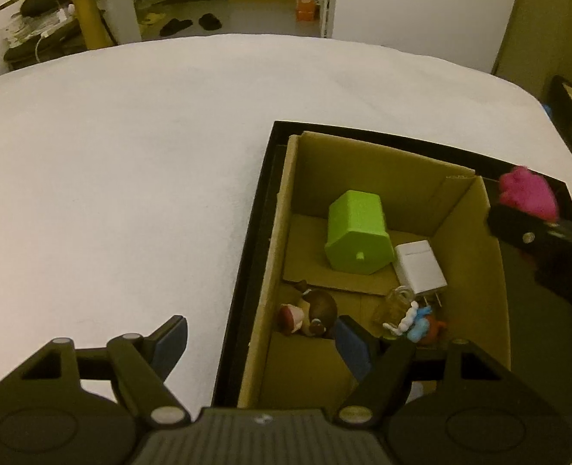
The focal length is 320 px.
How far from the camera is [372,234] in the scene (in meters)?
0.217

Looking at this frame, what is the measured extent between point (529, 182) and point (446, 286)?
11.3cm

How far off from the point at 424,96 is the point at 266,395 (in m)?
0.475

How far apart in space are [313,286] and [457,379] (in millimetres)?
177

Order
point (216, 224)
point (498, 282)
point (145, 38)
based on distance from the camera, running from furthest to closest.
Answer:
point (145, 38) → point (216, 224) → point (498, 282)

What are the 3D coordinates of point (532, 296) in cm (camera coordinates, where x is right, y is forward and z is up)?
(25.4, 25.2, -6.1)

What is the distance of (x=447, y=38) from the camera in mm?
1184

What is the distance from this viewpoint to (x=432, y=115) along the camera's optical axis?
418 millimetres

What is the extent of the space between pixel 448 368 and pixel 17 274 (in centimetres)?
36.8

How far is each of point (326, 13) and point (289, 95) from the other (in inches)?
53.72

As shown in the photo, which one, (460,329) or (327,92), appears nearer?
(460,329)

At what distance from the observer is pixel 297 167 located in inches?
9.26

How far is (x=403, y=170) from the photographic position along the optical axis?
0.224 meters

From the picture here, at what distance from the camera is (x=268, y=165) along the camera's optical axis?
305mm

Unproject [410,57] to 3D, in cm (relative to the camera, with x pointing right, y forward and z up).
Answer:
(25.2, 53.4, 34.6)

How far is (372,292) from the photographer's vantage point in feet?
0.794

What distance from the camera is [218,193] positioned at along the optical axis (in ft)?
1.022

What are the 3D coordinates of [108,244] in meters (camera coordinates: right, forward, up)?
(-0.168, 0.272, -0.010)

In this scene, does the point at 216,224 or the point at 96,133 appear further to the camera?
the point at 96,133

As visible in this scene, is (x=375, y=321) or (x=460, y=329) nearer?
(x=460, y=329)

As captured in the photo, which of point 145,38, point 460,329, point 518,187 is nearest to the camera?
point 518,187

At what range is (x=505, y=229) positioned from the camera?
0.461 ft

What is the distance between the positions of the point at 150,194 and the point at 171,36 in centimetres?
174.7
